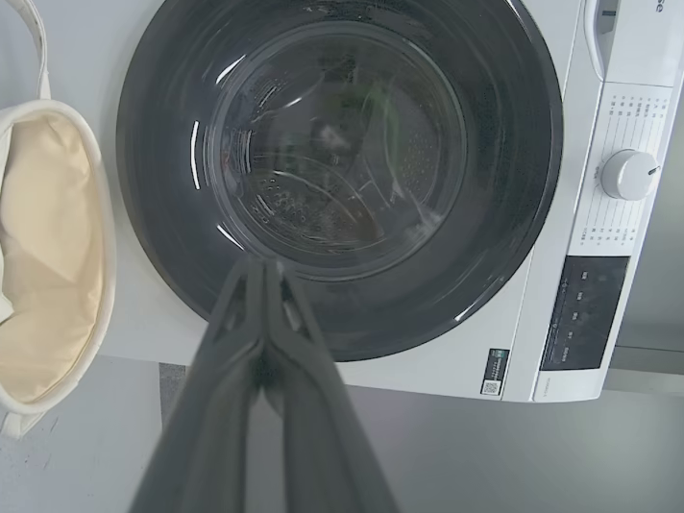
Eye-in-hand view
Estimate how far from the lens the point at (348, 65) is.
around 21.0 inches
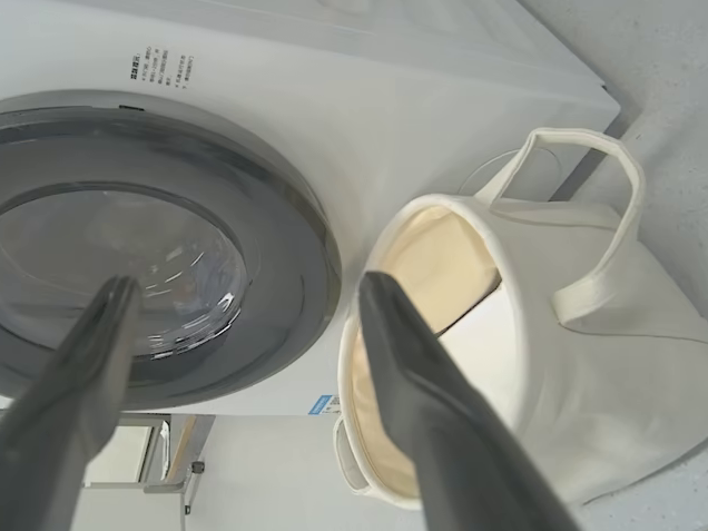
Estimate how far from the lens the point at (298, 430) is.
around 53.8 inches
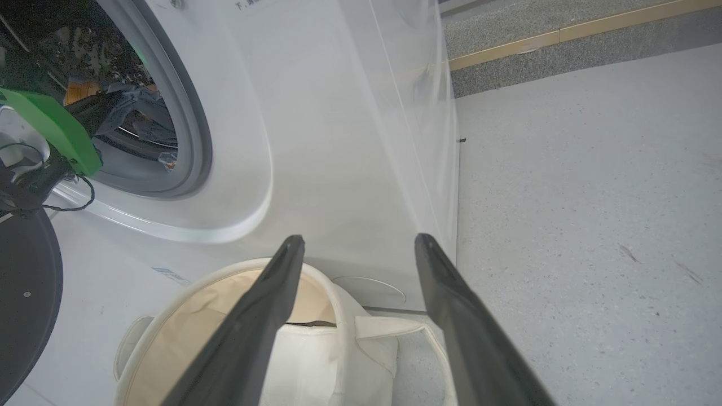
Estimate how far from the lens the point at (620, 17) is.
around 22.7 inches
